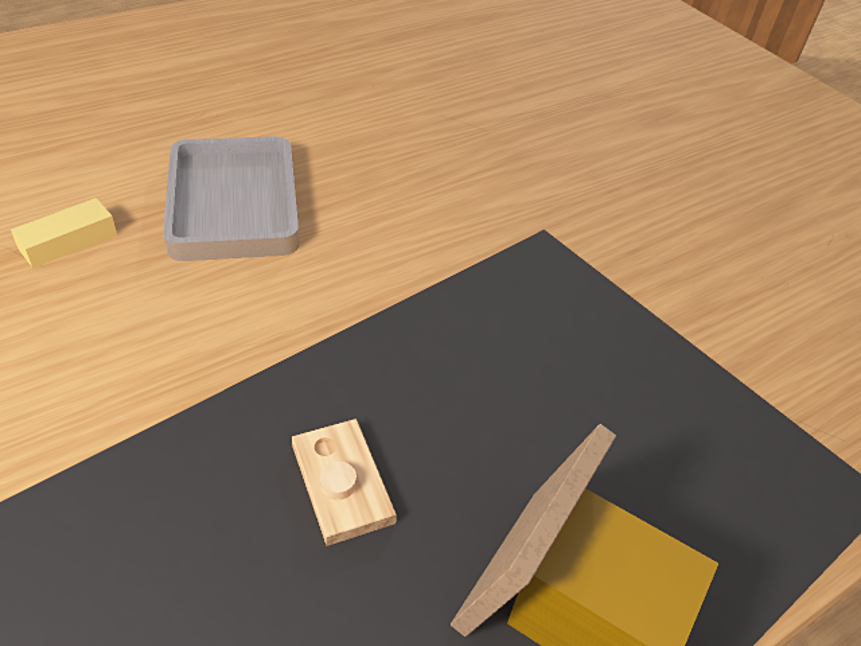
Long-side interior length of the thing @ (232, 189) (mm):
109
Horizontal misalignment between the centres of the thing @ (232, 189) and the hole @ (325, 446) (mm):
231
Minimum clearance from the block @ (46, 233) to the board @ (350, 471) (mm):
217
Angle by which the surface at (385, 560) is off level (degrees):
0
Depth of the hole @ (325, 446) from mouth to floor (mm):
4
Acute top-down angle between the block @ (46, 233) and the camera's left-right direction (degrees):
41
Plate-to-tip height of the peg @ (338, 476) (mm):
7
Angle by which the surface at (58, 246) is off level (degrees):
90
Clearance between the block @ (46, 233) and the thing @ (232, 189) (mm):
34
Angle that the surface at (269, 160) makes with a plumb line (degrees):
90
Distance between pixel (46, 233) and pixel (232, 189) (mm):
129
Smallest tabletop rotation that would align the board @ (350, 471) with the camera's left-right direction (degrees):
68
